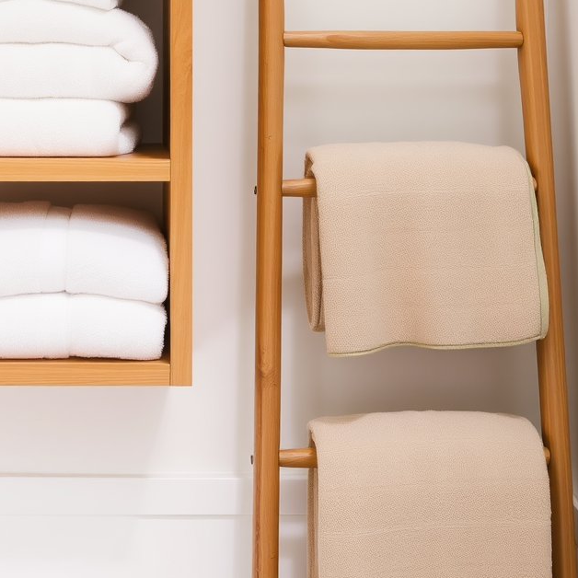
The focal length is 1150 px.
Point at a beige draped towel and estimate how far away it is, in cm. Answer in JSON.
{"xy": [421, 248], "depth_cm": 127.4}
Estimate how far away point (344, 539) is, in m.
1.256
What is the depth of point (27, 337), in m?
1.221
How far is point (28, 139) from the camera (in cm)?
121.4
